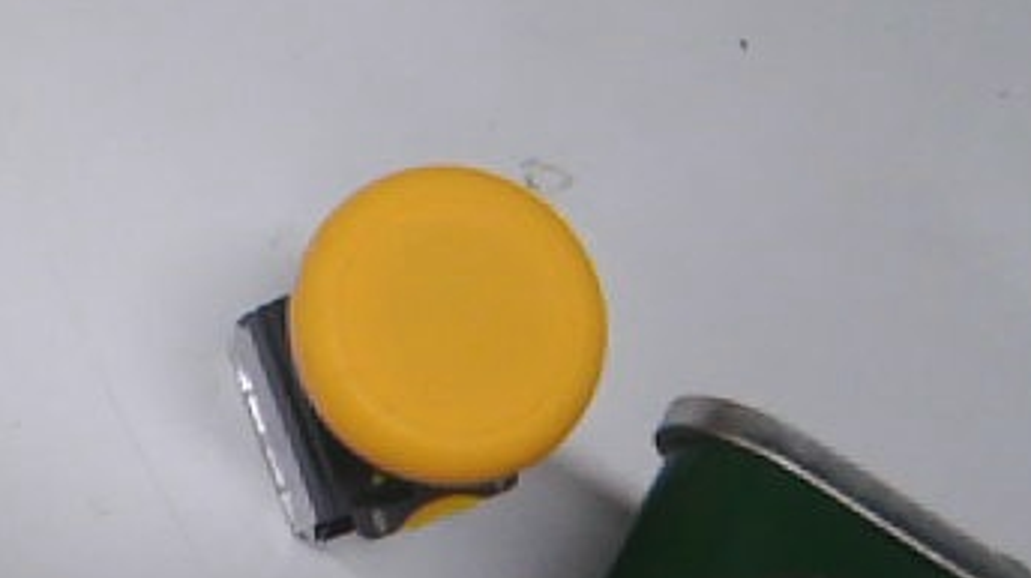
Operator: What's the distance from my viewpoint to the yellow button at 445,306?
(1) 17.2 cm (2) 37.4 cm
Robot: 1
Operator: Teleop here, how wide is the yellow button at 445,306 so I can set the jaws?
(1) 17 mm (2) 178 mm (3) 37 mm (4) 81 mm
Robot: 3
